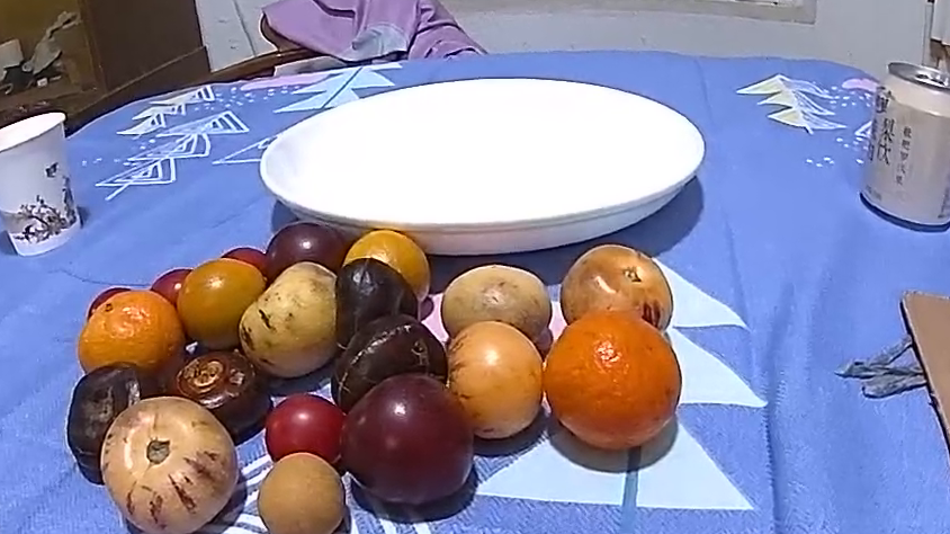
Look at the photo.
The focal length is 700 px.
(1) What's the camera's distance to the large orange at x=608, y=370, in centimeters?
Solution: 20.9 centimeters
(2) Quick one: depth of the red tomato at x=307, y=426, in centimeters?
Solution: 22.1 centimeters
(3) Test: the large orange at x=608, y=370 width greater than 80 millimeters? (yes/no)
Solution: no
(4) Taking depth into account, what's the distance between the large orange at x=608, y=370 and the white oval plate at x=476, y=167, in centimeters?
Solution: 25.1 centimeters
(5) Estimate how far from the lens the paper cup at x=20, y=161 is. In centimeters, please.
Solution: 37.2 centimeters
